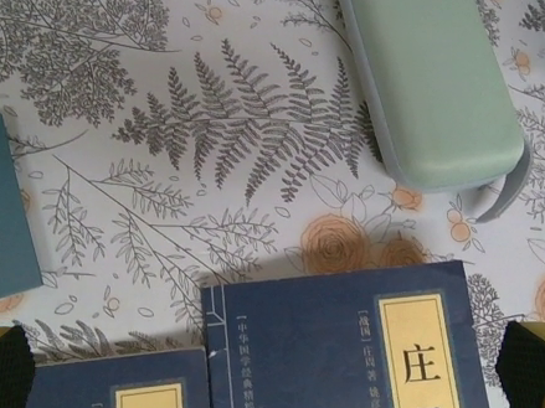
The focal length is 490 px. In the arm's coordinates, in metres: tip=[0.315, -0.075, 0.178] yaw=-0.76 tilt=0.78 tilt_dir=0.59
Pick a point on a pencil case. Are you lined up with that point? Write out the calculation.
Pencil case: pixel (430, 51)
Spot straight below the gripper: (199, 333)
Error right in the image ≈ 0.118 m
Error up in the image ≈ 0.144 m
Image right, in the arm's axes = (cos(yaw), sin(yaw)) = (cos(-0.76), sin(-0.76)) = (0.725, -0.689)
Image up, in the arm's axes = (-sin(yaw), cos(yaw)) = (0.689, 0.725)
Move = error right * image right + error up * image up = 0.118 * (0.725, -0.689) + 0.144 * (0.689, 0.725) = (0.185, 0.023) m
Target = tip + move = (0.315, -0.075) + (0.185, 0.023) = (0.500, -0.052) m
Distance to move = sqrt(0.185^2 + 0.023^2) = 0.186 m
Lined up (within 0.02 m)? 0.186 >= 0.02, so no
